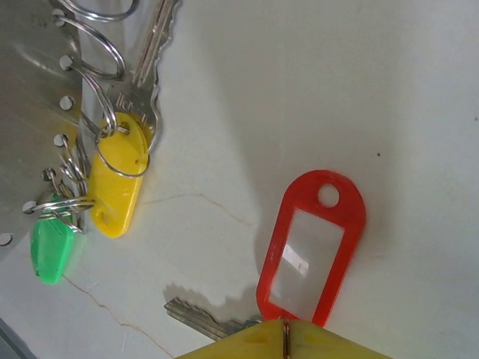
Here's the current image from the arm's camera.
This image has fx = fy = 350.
Operator: If the green tag near <51, 248> were turned to face the silver blade near <200, 317>, would it be facing to the right or left in the photo?
Robot: right
Operator: If both were identical tools, which would look smaller to this wrist camera, the green tag near <51, 248> or the red-tagged key near <312, 253>?
Robot: the green tag
Operator: If this photo were rotated a quarter turn clockwise, which part would the red-tagged key near <312, 253> end up in, top or bottom?
Robot: bottom
Operator: Should I tell a person facing the camera to turn to their left from the green tag near <51, 248> to find the silver blade near <200, 317>?
Robot: yes
Operator: Tap the red-tagged key near <312, 253> on its left side, camera view. Does the red-tagged key near <312, 253> end up farther or closer, relative to the yellow-tagged key near <120, 182>?
Robot: farther
